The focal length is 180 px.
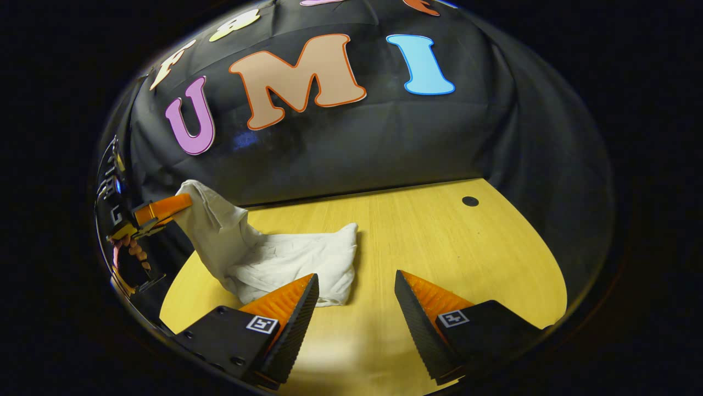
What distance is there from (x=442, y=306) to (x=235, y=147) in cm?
67.3

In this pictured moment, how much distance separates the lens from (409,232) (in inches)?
16.65

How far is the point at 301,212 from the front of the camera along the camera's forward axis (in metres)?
0.631

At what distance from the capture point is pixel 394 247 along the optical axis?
39.2 centimetres

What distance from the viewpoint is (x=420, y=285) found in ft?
0.367

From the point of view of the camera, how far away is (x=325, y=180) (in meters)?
0.594

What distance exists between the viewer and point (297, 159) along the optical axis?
1.769 ft

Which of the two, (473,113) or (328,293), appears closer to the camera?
(328,293)

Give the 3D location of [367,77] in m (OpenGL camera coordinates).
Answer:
(0.044, 0.413, -0.387)

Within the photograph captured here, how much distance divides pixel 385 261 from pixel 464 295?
0.635 feet

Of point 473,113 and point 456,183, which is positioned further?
point 456,183

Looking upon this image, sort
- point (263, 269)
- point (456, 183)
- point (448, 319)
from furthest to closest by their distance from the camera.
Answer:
point (456, 183), point (263, 269), point (448, 319)

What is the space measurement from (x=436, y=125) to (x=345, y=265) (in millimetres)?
505

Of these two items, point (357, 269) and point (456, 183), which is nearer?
point (357, 269)

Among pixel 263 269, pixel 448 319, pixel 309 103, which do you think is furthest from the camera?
pixel 309 103

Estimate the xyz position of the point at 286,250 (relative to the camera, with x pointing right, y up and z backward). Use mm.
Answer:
(-168, -141, -418)

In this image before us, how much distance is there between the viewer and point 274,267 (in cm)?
34.2

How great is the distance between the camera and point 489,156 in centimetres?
48.8

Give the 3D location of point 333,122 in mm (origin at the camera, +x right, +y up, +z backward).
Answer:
(-54, 266, -469)

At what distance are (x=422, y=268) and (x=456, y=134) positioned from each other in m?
0.466

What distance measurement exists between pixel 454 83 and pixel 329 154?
49.5 centimetres

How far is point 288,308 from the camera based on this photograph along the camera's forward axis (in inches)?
3.42

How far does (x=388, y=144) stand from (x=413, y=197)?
0.212 meters
